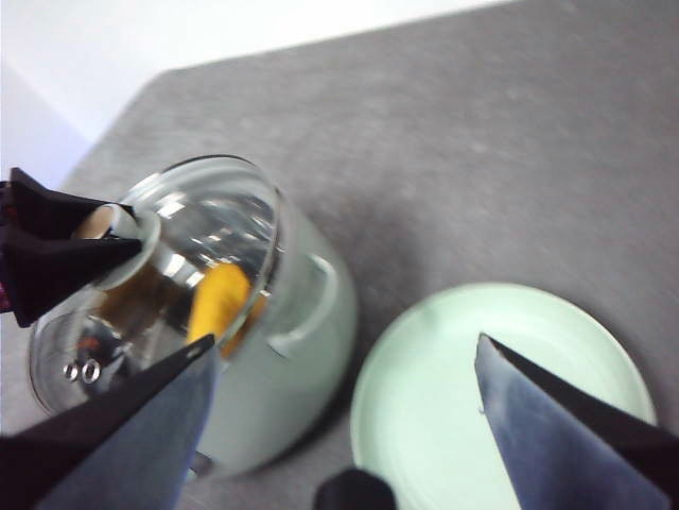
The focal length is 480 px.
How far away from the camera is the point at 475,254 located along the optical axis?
44.1 centimetres

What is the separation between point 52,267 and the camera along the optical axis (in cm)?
30.9

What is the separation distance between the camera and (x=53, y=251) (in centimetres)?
30.7

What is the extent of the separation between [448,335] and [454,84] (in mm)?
356

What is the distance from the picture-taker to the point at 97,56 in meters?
1.130

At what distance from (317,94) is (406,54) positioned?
0.477 feet

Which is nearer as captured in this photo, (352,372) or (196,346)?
(196,346)

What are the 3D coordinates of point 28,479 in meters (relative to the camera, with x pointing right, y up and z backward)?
(-0.041, -0.029, -0.062)

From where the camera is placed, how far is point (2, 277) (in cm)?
29.2

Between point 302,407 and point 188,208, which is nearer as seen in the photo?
point 302,407

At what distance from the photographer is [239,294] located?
44.4 cm

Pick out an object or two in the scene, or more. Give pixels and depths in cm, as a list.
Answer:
- corn (218, 301): 43.4 cm

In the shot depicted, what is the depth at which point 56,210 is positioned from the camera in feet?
1.153

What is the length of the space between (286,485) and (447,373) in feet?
0.519

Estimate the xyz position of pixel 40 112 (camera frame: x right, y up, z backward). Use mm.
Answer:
(-771, 355, -1205)

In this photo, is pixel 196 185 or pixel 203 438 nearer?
pixel 203 438

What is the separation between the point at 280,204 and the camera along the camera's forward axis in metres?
0.375

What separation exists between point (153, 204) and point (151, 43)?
0.740m
